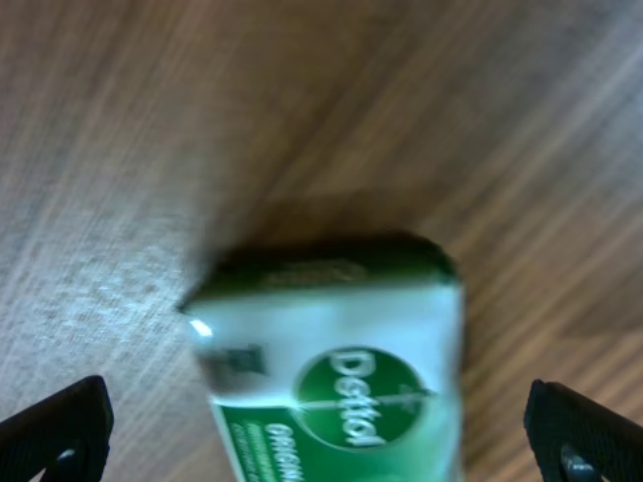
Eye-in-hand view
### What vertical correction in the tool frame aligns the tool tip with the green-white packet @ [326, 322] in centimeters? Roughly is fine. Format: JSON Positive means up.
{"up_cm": 2}

